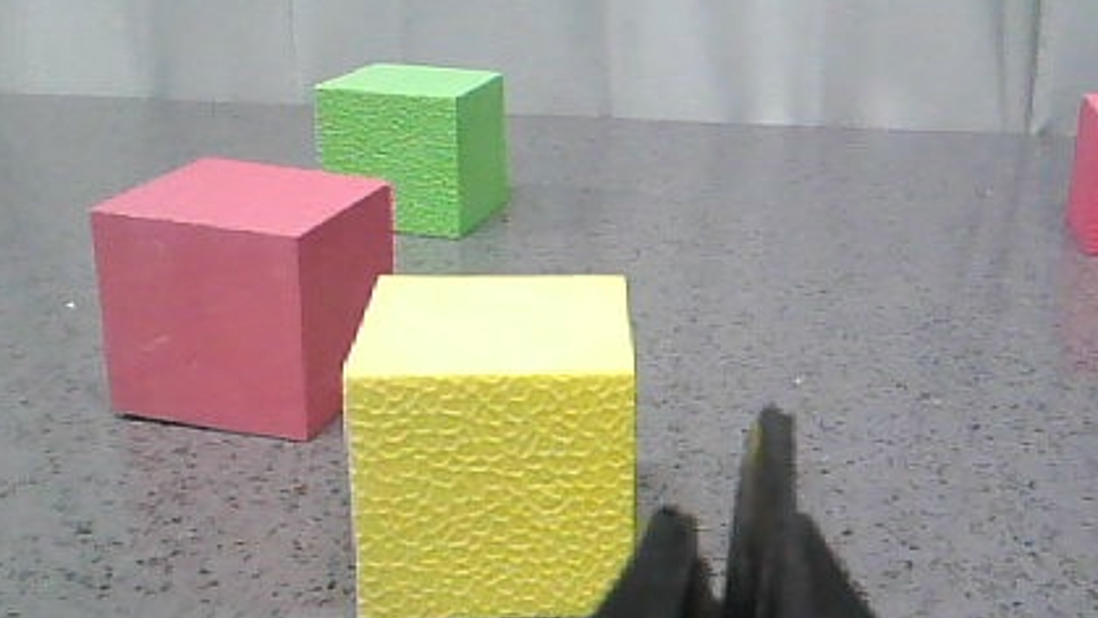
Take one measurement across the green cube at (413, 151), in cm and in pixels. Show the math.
Physical size ≈ 8.1 cm
Opposite edges: (318, 151), (507, 151)
Size in pixels = 507 − 318 = 189 px
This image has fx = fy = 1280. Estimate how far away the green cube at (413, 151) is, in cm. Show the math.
Distance from the camera = focal length × physical size ÷ size in pixels = 1280 × 8.1 ÷ 189 = 54.9 cm
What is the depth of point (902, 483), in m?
0.36
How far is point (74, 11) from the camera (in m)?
0.75
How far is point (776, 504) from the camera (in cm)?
11.1
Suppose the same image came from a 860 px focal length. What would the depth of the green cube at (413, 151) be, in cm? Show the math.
Distance from the camera = focal length × physical size ÷ size in pixels = 860 × 8.1 ÷ 189 = 36.9 cm
